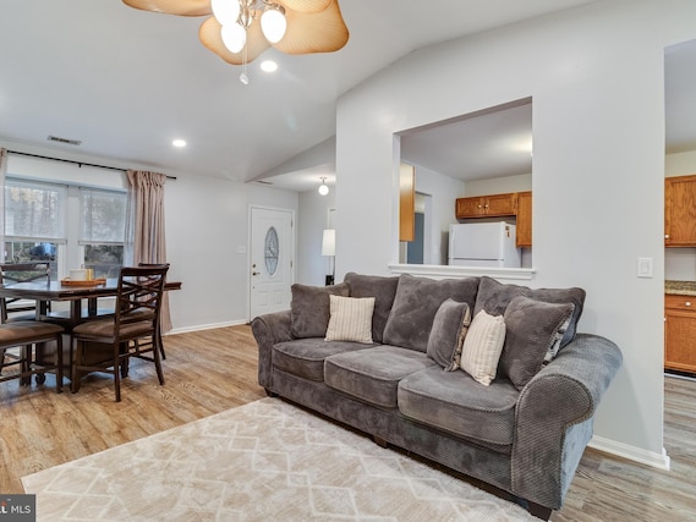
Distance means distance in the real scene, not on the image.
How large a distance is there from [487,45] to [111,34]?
2749mm

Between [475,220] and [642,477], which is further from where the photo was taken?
[475,220]

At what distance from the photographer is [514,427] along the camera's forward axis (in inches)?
63.7

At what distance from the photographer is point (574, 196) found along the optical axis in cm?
233

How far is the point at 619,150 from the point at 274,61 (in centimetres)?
260

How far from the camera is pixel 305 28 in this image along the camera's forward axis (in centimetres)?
182

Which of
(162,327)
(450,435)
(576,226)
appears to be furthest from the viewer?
(162,327)

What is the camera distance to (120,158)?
445cm

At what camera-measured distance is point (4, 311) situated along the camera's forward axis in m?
3.22

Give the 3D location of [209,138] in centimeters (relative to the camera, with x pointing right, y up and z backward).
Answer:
(-163, 144, -426)

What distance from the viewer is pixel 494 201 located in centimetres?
520

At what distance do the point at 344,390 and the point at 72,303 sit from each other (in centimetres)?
245

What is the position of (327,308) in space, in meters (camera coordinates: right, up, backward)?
(-0.17, -0.38, -2.92)

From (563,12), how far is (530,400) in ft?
7.98

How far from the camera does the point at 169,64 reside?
117 inches

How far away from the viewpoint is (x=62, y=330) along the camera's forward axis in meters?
2.85

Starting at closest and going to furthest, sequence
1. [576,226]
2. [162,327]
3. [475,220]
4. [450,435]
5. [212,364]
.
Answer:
[450,435]
[576,226]
[212,364]
[162,327]
[475,220]

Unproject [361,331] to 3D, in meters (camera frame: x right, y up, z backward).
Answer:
(0.10, -0.54, -2.79)

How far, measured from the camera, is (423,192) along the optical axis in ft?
16.4

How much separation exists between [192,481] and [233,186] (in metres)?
4.55

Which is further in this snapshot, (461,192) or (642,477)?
(461,192)

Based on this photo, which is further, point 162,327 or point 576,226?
point 162,327

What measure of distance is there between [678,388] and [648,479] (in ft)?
6.06
